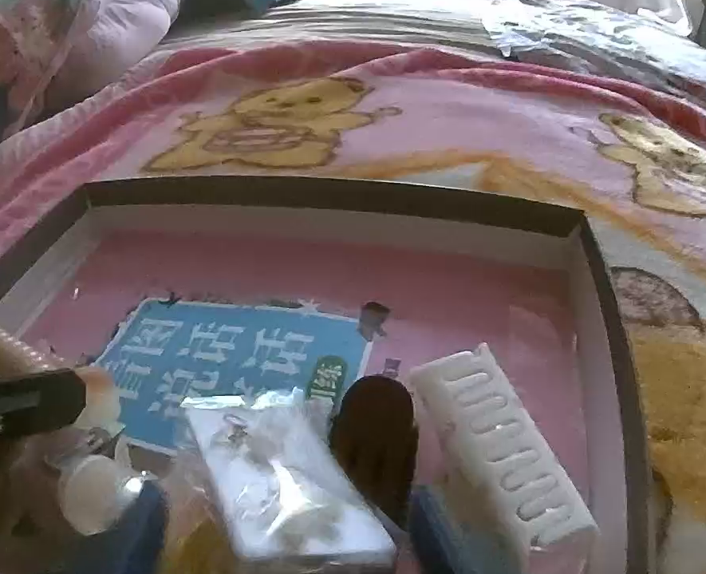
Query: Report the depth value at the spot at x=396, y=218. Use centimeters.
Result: 25.6 cm.
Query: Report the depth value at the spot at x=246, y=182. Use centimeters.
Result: 26.7 cm.
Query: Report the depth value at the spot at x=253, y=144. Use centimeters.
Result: 38.6 cm.
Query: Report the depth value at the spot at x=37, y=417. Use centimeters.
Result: 11.9 cm.
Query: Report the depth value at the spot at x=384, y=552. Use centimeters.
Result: 11.6 cm.
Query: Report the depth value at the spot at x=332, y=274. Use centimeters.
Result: 24.8 cm.
